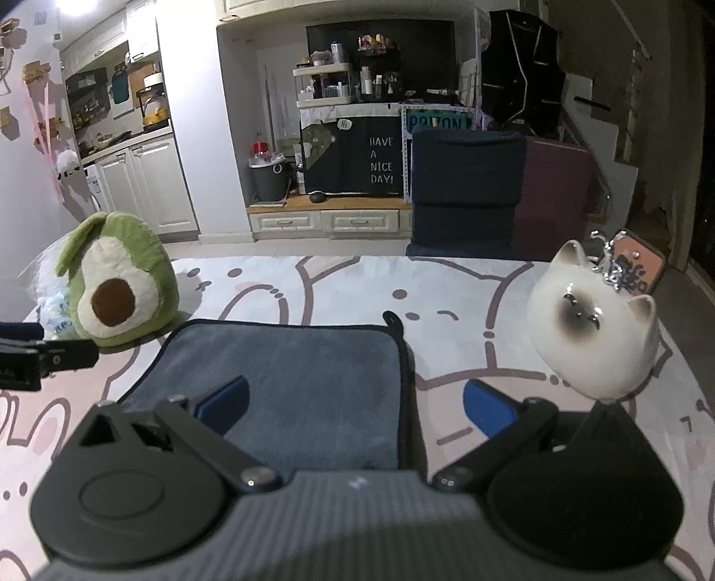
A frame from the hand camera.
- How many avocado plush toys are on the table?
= There is one avocado plush toy on the table.
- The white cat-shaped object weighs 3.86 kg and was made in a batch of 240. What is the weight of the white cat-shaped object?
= The white cat-shaped object weighs 3.86 kg.
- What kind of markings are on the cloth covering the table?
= The cloth has cartoon animal faces and outlines drawn in brownish lines.
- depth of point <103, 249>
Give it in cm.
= 34.1
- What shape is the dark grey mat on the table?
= Roughly rectangular
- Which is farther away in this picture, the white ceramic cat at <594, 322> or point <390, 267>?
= point <390, 267>
